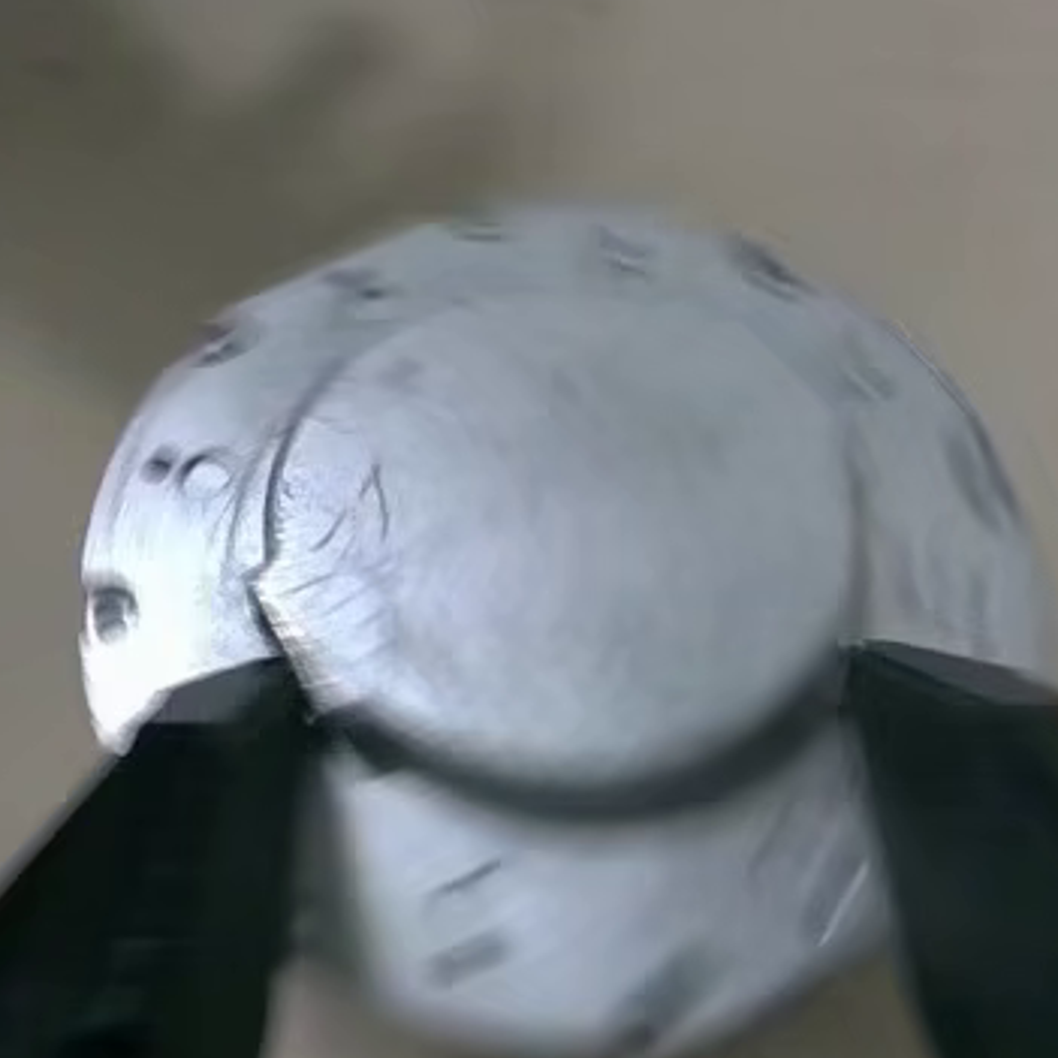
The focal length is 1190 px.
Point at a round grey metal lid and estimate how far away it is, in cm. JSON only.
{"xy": [556, 483], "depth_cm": 10.1}
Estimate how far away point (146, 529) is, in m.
0.109
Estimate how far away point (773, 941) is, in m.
0.091
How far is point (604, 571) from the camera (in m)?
0.097
